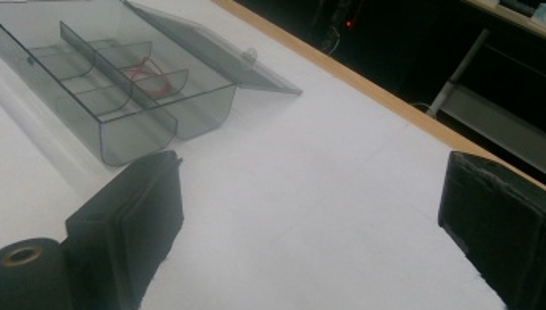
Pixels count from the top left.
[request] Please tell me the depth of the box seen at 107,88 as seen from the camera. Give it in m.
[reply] 0.301 metres
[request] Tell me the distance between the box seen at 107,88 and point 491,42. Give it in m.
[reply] 1.598 metres
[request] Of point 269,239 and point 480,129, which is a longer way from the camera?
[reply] point 480,129
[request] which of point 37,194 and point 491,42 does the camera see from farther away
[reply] point 491,42
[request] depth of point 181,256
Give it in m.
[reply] 0.211 metres
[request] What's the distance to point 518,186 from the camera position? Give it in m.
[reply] 0.073 metres
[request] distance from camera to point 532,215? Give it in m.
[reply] 0.066 metres
